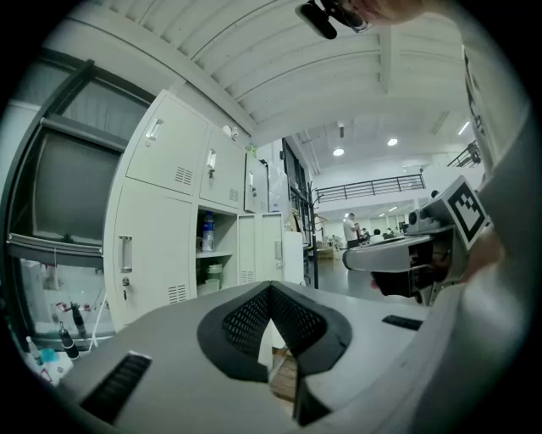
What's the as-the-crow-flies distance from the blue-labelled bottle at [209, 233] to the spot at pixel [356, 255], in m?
The distance is about 0.698 m.
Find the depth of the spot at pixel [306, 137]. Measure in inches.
Roughly 167.5 in.
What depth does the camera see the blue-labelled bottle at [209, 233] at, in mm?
Its depth is about 663 mm.
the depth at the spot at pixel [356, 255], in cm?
About 11.4 cm from the camera.
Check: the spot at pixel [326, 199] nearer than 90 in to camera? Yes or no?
no
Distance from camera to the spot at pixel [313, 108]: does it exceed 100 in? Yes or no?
no
